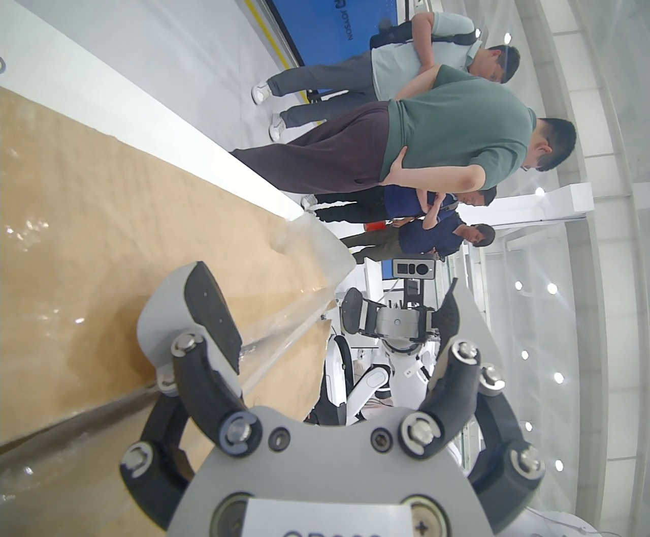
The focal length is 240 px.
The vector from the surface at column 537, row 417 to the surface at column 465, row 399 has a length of 6.668m.
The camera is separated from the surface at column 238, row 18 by 1.494m.
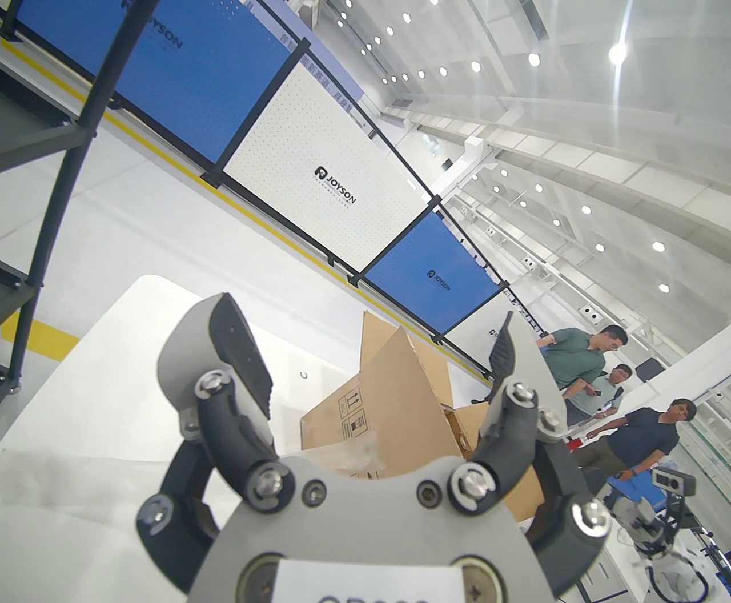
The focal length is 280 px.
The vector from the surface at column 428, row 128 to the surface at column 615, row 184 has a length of 3.832m.
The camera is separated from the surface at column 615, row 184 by 4.280m.
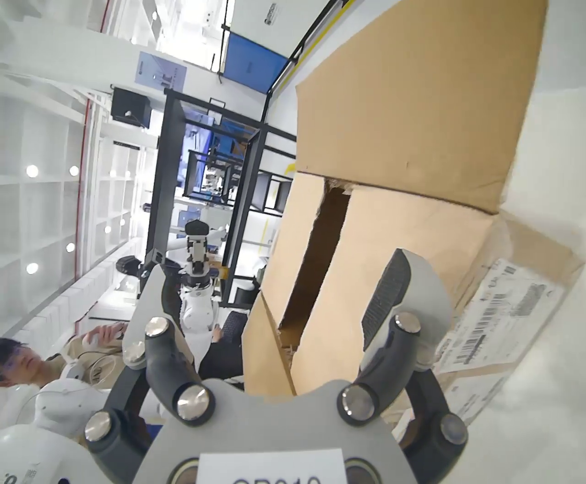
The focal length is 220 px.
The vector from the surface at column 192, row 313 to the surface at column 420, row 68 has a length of 0.612m.
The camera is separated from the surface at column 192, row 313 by 0.565m.
